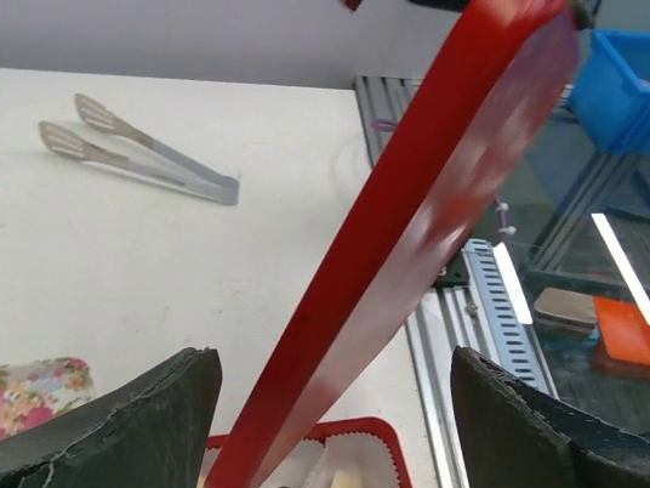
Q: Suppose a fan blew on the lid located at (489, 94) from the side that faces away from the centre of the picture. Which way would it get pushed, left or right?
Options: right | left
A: left
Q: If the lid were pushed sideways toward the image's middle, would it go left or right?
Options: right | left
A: left
